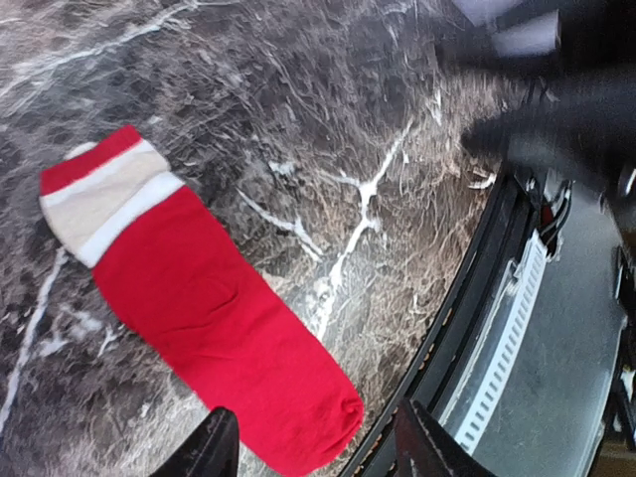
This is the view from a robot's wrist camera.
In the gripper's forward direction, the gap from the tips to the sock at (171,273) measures 0.097m.
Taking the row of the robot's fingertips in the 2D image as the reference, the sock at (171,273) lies above it.
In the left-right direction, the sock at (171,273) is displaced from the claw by 0.080m to the left.
